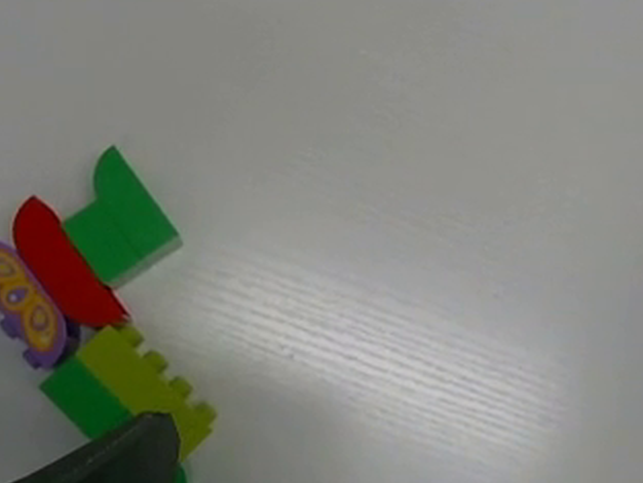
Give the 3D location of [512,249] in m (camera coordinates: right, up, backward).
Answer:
(0.097, -0.004, -0.404)

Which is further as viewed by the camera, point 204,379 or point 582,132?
point 582,132

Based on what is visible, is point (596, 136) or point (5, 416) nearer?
point (5, 416)

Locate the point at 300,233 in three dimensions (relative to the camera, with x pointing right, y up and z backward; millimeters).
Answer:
(-9, 3, -396)

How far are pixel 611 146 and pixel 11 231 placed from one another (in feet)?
0.972

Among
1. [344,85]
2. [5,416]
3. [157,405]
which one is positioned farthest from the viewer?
[344,85]

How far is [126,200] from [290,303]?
0.088 m

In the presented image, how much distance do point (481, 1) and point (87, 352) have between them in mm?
258

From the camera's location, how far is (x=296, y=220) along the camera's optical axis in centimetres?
39.7

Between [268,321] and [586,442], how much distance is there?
0.172m

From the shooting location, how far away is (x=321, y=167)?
1.317ft

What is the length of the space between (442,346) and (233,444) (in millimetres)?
111

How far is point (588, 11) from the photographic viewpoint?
42.5 cm

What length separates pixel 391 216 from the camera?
40.1 cm

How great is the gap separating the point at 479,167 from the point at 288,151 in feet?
0.314

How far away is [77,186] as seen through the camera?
390mm

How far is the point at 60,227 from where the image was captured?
357 millimetres

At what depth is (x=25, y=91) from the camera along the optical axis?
1.295 feet

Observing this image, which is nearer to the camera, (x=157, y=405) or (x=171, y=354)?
(x=157, y=405)

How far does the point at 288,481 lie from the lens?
379 mm

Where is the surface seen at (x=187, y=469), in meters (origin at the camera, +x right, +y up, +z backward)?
(-0.061, -0.106, -0.377)

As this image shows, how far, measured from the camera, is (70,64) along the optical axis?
0.398 m

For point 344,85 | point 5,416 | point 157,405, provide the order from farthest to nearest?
point 344,85, point 5,416, point 157,405
